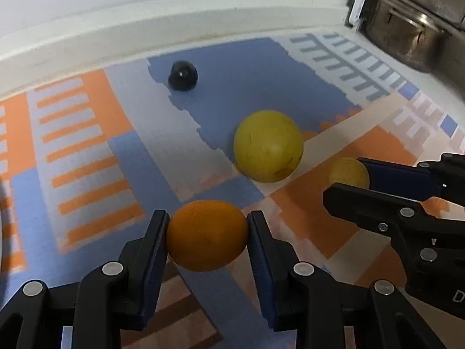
### Which side of the large yellow-green fruit near column 267, row 146, right or left from the camera's view, can a gripper come in from sideways with no risk of bumping the small yellow fruit near column 347, row 172?
1. right
2. left
2.

### Compared with the left side of the image, does the right side show more or less of the small yellow fruit near column 347, row 172?
1. less
2. more
2.

### Is `depth(the dark plum) - depth(the large yellow-green fruit near column 267, row 146)` negative or positive?
1. positive
2. negative
1.

### Which of the dark plum or the large yellow-green fruit near column 267, row 146 could the wrist camera touch with a shorter straight move?
1. the dark plum
2. the large yellow-green fruit
2.

### Pushing the large yellow-green fruit near column 267, row 146 in a straight line until it touches the dark plum: which way does the large yellow-green fruit near column 267, row 146 travel in the camera's view, left or right?
1. left
2. right
1.

### Which is safer from a crop that removes the top part of the photo, the large yellow-green fruit near column 267, row 146 or the dark plum?
1. the large yellow-green fruit
2. the dark plum
1.

